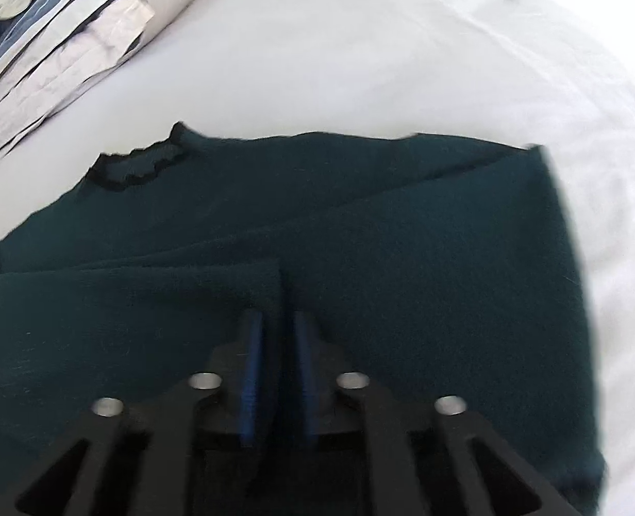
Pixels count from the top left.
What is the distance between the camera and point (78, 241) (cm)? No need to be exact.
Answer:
19 cm.
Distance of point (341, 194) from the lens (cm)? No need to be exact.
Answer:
16 cm.
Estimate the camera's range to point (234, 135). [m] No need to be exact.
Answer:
0.22 m.
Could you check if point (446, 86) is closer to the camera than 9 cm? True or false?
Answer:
False.
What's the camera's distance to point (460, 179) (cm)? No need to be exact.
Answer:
14 cm.
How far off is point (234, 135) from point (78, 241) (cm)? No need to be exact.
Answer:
14 cm.
